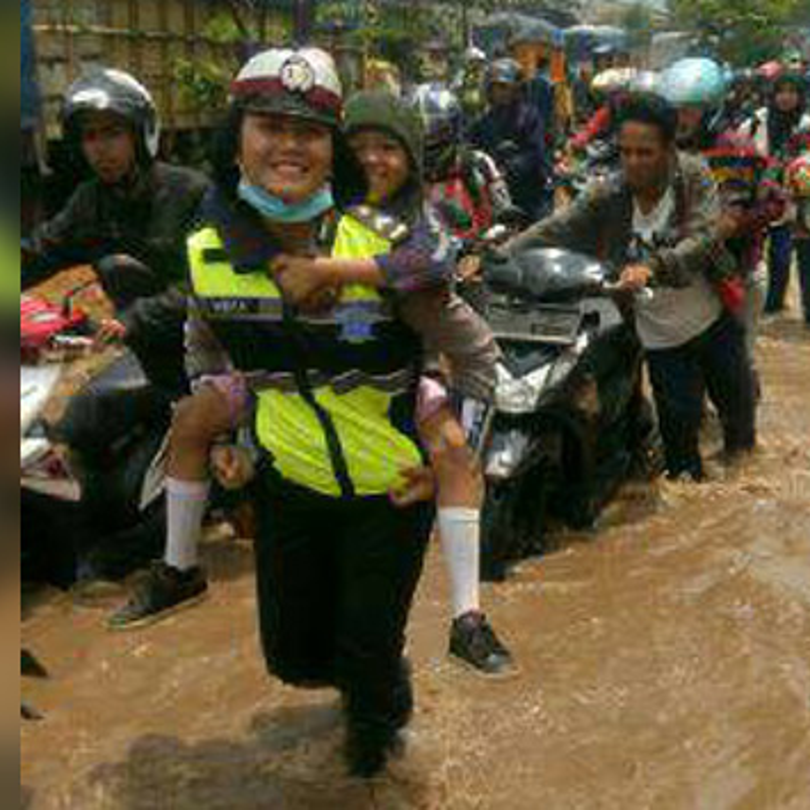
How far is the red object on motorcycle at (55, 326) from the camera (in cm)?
591.4
